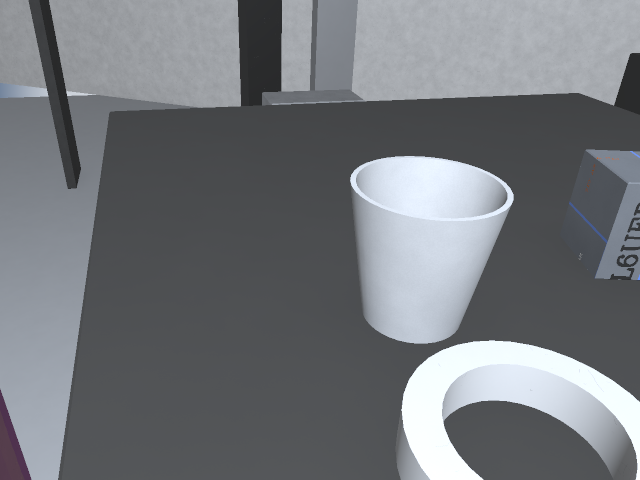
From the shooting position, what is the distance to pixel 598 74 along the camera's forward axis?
3241mm

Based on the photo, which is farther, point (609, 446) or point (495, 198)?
point (495, 198)

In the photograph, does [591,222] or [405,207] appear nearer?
[405,207]

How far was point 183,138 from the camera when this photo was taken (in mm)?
587

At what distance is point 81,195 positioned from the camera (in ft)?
8.655

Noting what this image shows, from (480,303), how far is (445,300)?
0.066 m

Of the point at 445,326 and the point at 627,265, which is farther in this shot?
the point at 627,265

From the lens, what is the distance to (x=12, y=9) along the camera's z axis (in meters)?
4.128

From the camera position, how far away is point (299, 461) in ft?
0.751

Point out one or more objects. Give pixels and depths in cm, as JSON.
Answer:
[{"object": "cup", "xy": [422, 252], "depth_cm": 26.0}]

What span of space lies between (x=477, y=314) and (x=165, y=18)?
4.049 metres

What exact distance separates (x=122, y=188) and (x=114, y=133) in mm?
157

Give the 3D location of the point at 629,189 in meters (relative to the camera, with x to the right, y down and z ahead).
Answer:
(0.194, -0.032, 0.334)

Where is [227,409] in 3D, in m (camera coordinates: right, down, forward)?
(-0.044, 0.081, 0.253)

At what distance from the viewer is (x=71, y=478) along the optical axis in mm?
217

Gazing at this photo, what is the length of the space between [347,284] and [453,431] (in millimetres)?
127

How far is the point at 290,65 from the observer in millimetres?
3735

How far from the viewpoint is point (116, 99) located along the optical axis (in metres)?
4.181
